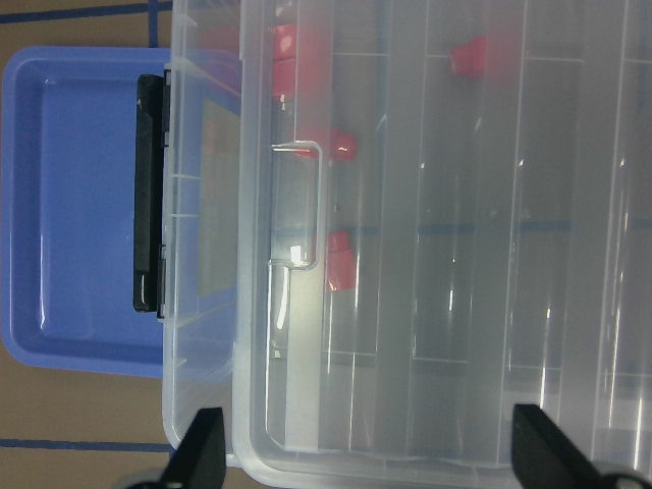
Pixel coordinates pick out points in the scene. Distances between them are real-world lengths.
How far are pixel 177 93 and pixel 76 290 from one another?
322 millimetres

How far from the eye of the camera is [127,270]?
497 mm

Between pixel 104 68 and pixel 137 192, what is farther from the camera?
pixel 104 68

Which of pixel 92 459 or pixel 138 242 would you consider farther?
pixel 92 459

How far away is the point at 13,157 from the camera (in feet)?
1.555

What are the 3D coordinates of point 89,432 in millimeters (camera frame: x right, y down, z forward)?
(-263, 204, 517)

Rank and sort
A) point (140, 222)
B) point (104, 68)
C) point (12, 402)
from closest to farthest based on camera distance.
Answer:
1. point (140, 222)
2. point (104, 68)
3. point (12, 402)

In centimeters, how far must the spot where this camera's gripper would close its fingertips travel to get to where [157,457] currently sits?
43.8

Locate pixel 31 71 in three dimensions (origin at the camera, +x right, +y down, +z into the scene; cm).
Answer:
(-30.0, -17.6, 47.5)

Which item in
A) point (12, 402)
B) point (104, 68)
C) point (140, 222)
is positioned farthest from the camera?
point (12, 402)

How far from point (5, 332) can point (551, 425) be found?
0.530m

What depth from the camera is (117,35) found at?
482 mm

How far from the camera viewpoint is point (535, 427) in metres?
0.130

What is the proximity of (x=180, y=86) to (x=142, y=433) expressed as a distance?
395 mm

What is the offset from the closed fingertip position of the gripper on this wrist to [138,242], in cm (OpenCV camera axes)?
(-13.8, -6.0, 15.1)

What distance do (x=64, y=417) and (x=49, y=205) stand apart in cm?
23.3

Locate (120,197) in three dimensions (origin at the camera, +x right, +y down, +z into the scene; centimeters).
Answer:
(-21.7, -5.2, 49.4)

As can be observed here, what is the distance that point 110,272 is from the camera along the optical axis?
50.0cm

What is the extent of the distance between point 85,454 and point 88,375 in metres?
0.091

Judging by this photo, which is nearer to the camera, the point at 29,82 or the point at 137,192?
the point at 137,192

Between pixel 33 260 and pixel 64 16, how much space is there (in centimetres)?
25.6

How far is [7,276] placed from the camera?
48.0 centimetres

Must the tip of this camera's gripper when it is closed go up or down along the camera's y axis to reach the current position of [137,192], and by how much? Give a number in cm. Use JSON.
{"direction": "up", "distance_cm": 9.3}

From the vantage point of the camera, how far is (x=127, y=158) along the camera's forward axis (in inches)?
19.28

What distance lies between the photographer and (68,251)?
0.503 metres

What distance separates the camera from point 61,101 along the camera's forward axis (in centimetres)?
49.2
